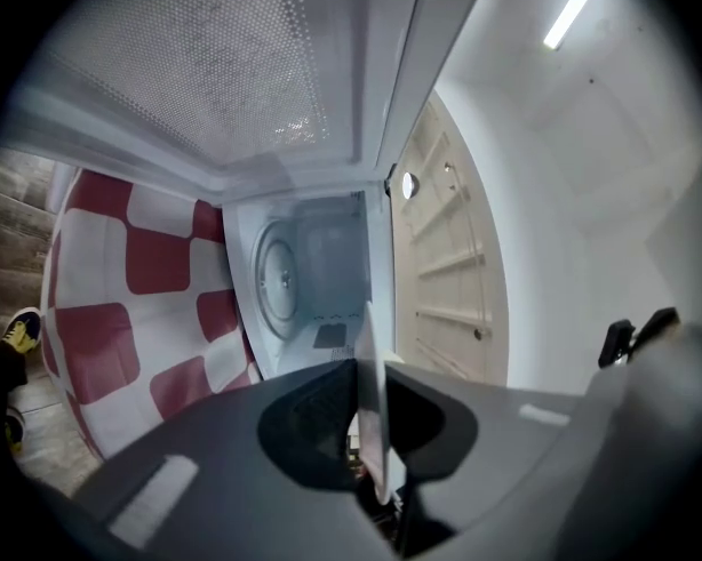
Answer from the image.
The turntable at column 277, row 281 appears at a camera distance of 33 cm.
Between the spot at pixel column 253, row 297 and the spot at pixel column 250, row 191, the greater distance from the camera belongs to the spot at pixel column 253, row 297.
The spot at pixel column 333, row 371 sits 9 cm from the camera.
